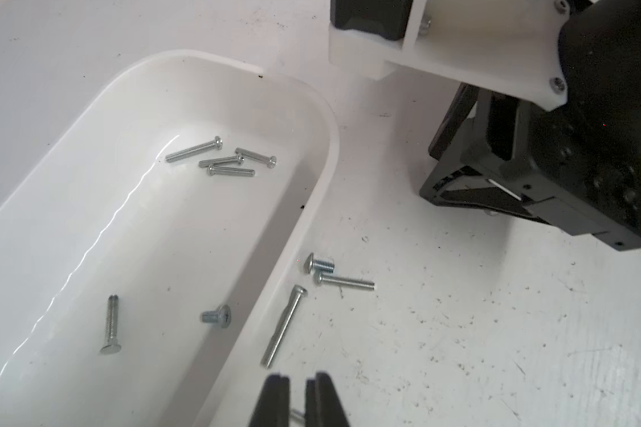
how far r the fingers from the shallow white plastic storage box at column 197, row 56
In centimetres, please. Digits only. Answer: 20.5
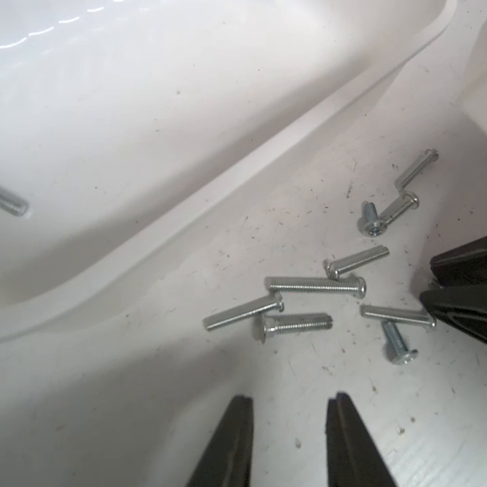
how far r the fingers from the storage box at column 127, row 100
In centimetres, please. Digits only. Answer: 15.5
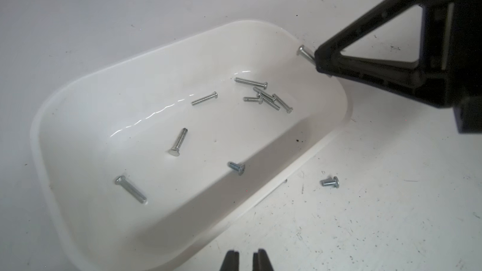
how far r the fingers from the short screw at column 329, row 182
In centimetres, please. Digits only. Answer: 15.2
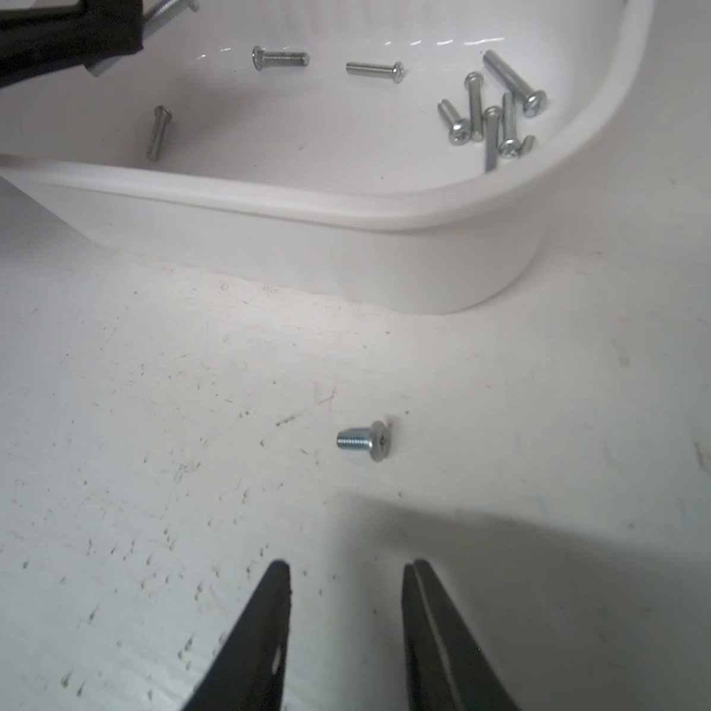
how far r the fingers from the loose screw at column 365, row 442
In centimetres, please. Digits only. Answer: 4.4
